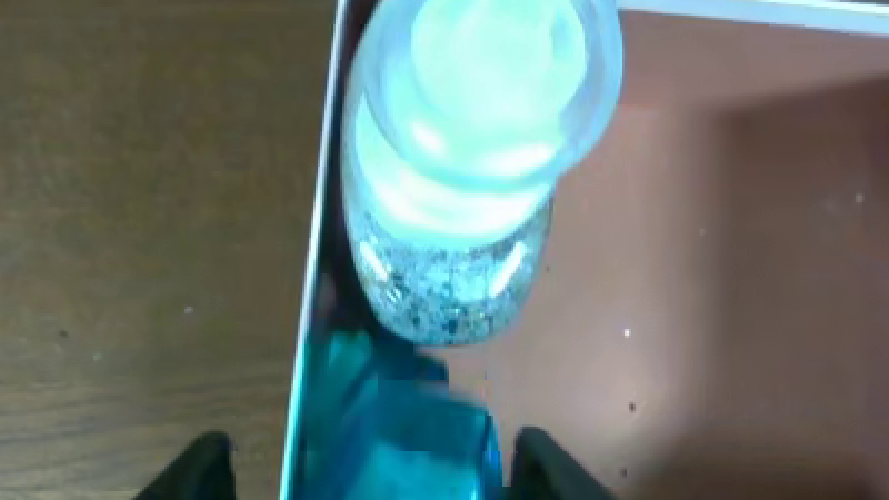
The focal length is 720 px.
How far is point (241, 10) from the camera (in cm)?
27.4
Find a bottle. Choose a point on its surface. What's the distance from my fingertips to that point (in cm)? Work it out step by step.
Where the fingertips would meet: at (372, 468), depth ≈ 9.5 cm
Bottle: at (490, 58), depth ≈ 9.6 cm
Forward = object depth - fingertip depth = 9.6 - 9.5 = 0.1 cm
Right of the fingertips ≈ 1.6 cm
Down from the fingertips ≈ -5.4 cm
Straight-line distance = √(forward² + right² + down²) = √(0.1² + 1.6² + (-5.4)²) = 5.6 cm
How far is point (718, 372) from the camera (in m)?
0.254
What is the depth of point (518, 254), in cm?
15.3
